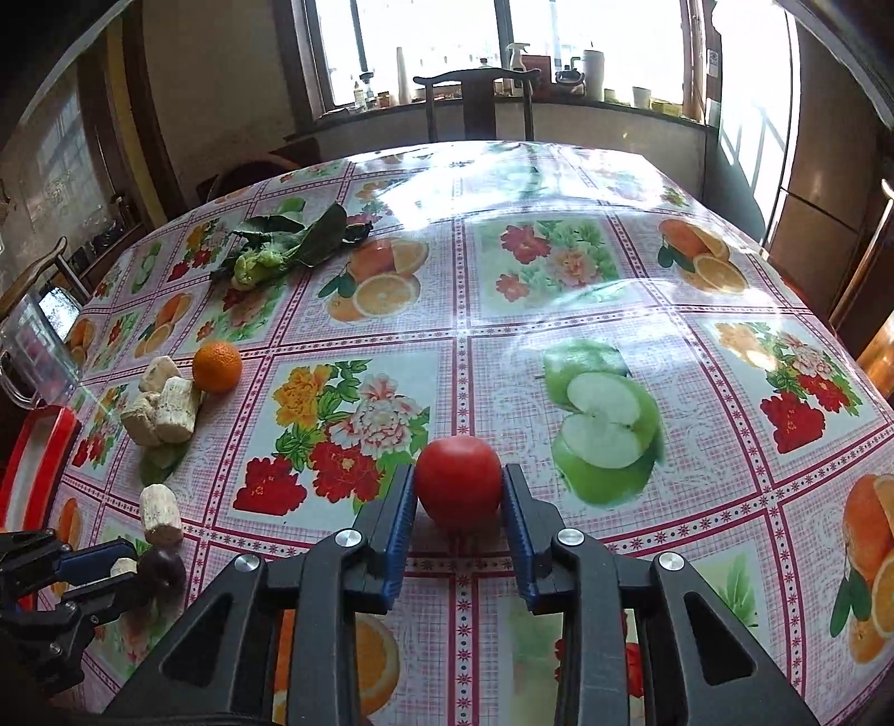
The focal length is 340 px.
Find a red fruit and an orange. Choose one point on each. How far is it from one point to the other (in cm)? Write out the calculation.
Red fruit: pixel (457, 477), depth ≈ 10.7 cm
Orange: pixel (215, 361), depth ≈ 16.9 cm
Offset in the image plane ≈ 15.0 cm
Depth offset = 16.9 − 10.7 = 6.2 cm
Distance = √(offset in the image plane² + depth offset²) = √(15.0² + 6.2²) = 16.2 cm
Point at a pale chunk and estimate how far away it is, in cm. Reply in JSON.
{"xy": [162, 369], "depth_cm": 17.4}
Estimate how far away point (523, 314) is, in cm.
19.1
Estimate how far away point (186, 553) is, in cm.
11.5
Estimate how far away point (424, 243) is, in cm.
24.4
